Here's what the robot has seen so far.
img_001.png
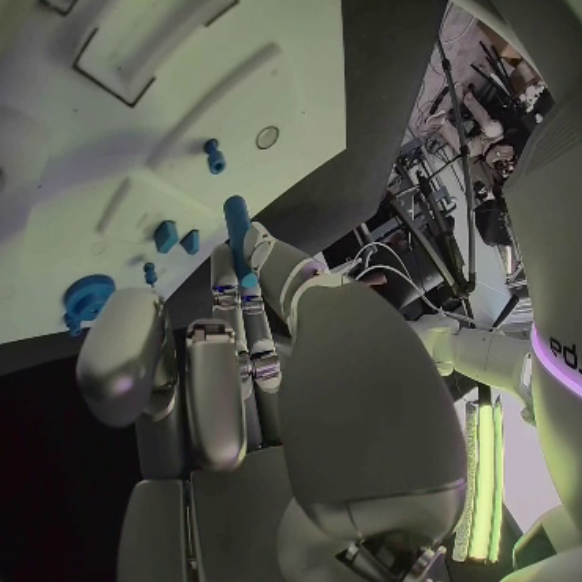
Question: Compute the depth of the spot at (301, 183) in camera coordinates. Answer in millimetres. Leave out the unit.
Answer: 282

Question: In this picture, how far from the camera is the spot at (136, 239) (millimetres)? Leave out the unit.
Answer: 174

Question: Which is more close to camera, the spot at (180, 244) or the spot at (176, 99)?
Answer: spot at (176, 99)

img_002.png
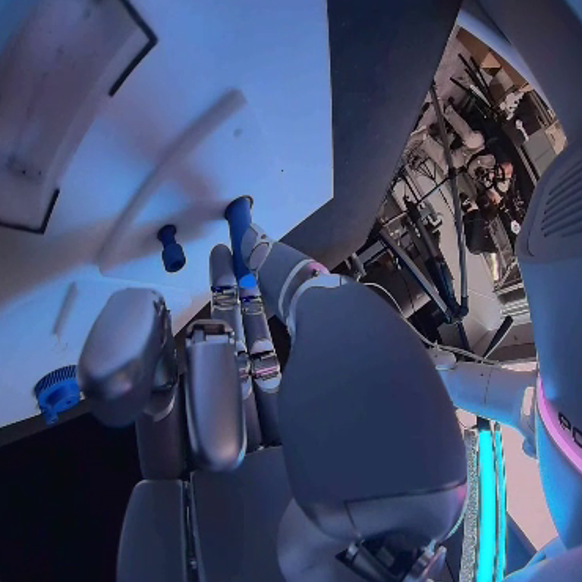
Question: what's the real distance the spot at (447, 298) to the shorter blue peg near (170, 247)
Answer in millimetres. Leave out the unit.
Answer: 747

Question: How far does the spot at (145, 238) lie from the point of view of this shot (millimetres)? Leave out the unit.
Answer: 108

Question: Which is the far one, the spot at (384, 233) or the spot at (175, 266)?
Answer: spot at (384, 233)

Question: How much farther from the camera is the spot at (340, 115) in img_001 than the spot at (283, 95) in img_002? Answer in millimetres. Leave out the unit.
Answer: 101

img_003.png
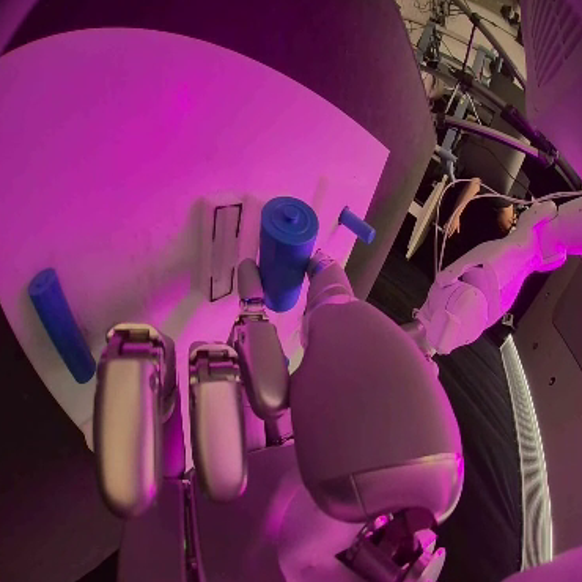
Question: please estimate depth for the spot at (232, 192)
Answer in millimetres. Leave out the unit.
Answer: 124

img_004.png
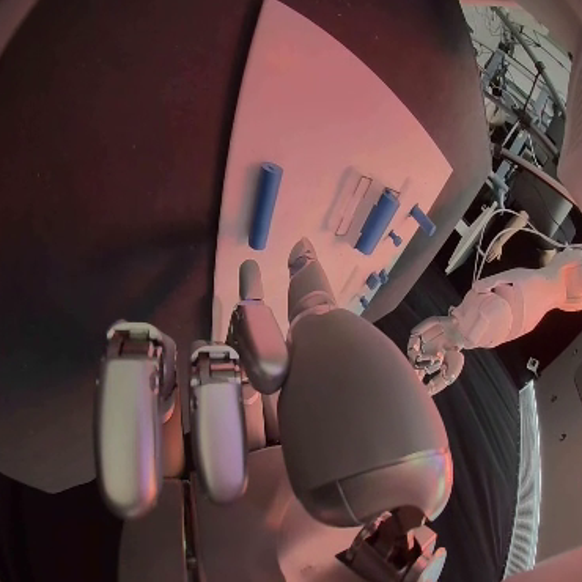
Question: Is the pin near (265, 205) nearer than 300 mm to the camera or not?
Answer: yes

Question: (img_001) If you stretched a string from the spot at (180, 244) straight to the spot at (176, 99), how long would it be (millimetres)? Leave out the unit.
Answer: 143

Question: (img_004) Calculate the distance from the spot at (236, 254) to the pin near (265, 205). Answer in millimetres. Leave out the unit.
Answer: 46

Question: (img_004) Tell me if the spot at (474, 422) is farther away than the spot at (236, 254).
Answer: yes

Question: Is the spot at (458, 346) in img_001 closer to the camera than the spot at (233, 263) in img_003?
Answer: no

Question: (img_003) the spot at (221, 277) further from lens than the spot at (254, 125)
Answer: yes

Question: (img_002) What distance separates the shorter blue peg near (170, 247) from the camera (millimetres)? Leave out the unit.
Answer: 110

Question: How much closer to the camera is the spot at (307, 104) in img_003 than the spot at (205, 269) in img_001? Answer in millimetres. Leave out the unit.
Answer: 208

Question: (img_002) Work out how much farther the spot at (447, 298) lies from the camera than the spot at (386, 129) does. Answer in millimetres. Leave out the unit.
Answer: 403

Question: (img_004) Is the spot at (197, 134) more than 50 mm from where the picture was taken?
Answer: yes

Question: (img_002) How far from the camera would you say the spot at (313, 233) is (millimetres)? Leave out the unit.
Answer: 304

